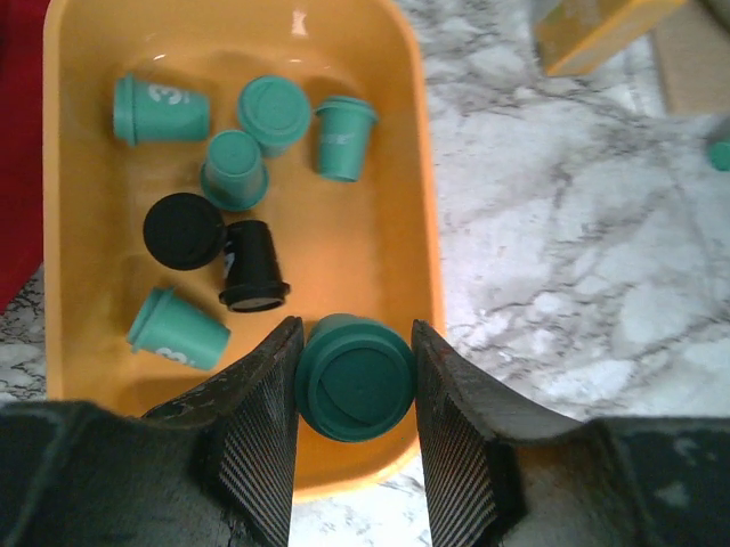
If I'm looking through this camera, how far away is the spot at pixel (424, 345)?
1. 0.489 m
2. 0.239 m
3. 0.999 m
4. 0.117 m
4.
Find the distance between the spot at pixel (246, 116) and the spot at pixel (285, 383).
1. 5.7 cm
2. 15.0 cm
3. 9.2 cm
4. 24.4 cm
2.
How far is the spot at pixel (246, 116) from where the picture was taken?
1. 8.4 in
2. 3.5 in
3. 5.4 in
1.
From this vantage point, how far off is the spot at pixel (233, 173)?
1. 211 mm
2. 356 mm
1.
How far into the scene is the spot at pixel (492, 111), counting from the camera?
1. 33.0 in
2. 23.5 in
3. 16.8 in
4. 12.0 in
4.
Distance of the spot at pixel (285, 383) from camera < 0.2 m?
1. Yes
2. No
1.
